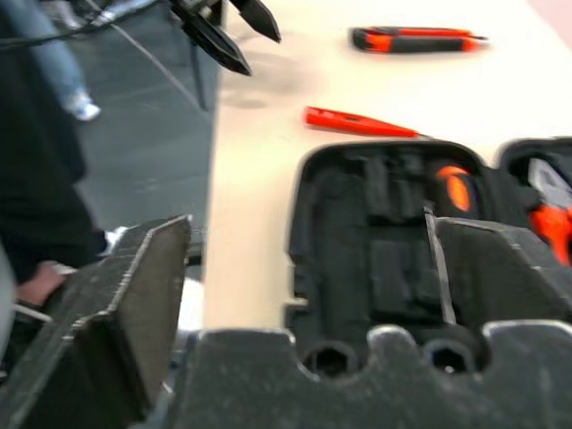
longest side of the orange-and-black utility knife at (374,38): 15.1 centimeters
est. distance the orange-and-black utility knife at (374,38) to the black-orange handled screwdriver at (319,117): 14.9 centimeters
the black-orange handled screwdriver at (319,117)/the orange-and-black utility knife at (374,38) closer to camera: The black-orange handled screwdriver
